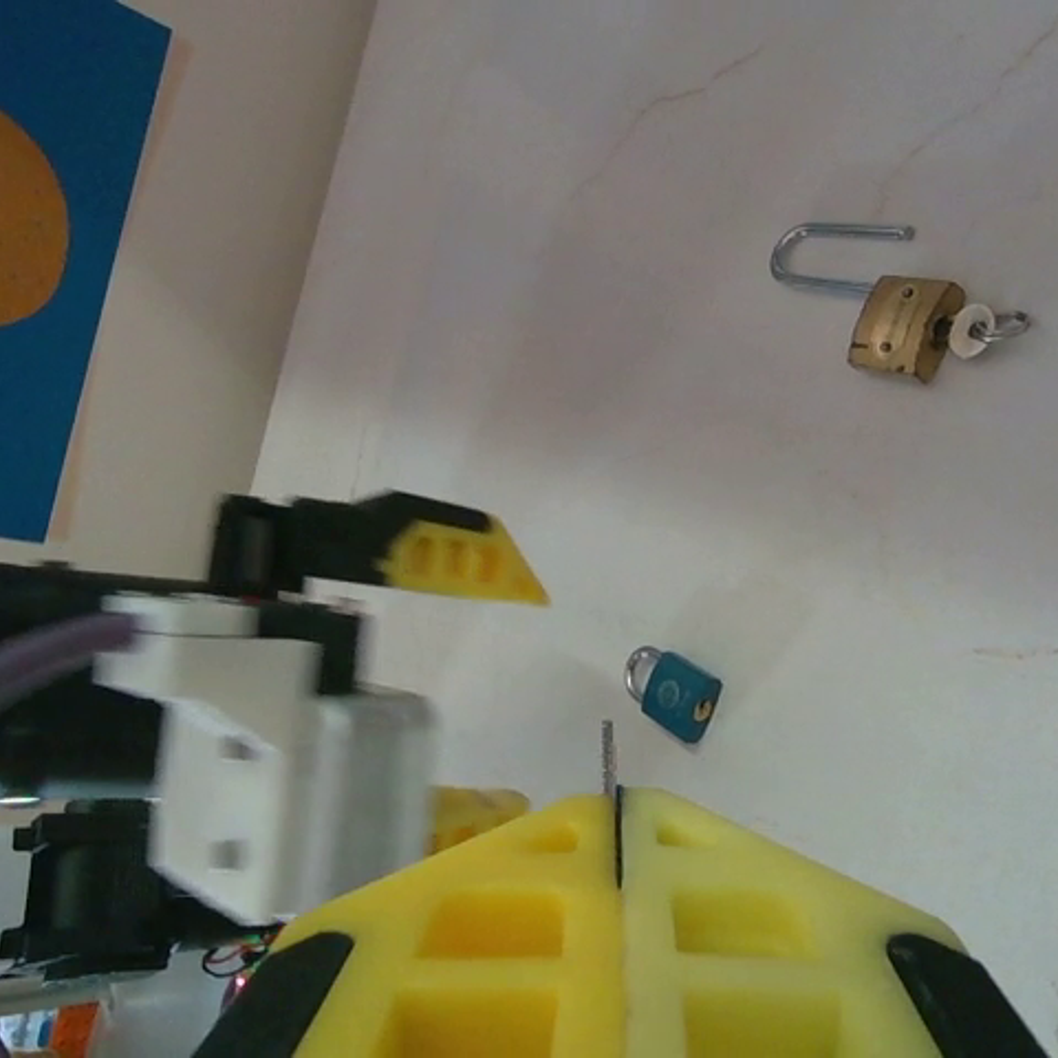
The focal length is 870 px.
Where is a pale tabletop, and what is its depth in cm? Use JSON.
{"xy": [1054, 750], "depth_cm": 21.5}
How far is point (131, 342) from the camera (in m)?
0.682
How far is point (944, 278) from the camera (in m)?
0.263
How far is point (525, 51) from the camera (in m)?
0.493
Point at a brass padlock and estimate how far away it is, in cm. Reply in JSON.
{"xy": [904, 327], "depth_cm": 25.6}
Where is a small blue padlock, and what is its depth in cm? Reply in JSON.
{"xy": [673, 693], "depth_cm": 30.2}
